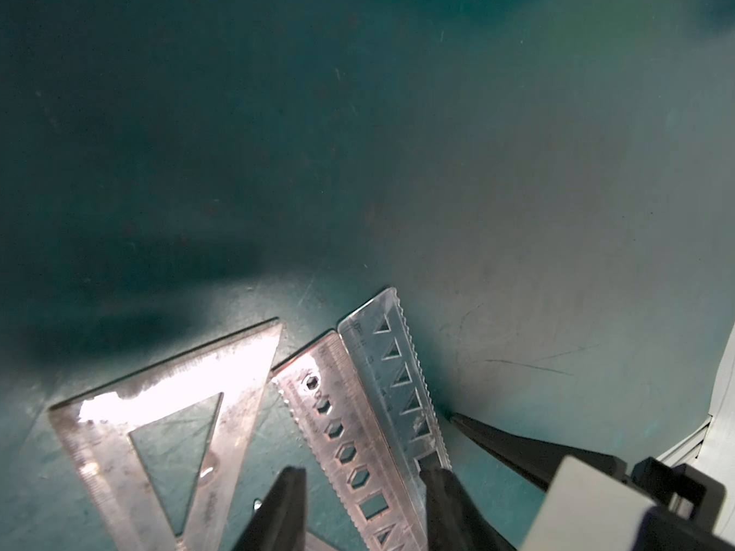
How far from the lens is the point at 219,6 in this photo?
10.2 cm

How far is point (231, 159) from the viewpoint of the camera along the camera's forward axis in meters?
0.11

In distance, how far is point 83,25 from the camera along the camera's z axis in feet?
0.29

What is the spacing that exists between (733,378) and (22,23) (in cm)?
81.4

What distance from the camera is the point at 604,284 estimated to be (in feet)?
0.87

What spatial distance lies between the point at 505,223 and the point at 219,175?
140 mm

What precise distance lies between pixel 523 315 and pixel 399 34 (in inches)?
6.20

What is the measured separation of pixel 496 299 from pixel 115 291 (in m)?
0.17

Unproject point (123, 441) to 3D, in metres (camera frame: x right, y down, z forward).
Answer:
(-0.077, 0.049, 0.114)

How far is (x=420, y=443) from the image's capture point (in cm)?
19.5

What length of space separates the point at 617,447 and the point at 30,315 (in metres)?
0.46

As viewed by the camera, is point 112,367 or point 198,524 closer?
point 112,367

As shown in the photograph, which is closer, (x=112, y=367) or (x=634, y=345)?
(x=112, y=367)

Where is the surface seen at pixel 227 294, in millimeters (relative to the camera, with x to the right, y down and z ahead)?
(-46, 6, 121)

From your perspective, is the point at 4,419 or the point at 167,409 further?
the point at 167,409

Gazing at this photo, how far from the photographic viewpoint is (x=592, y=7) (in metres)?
0.18

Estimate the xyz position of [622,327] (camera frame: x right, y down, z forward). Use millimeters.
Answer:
(211, 41, 301)

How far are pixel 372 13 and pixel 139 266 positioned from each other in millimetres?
107

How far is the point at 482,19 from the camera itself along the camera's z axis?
0.15 metres

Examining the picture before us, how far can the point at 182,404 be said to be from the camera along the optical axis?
4.79 inches

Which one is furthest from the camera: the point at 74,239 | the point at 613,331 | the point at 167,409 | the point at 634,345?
the point at 634,345

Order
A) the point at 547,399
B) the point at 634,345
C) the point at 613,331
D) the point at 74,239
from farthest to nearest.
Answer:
the point at 634,345
the point at 613,331
the point at 547,399
the point at 74,239

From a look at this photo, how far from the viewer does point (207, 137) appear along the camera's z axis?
108 millimetres
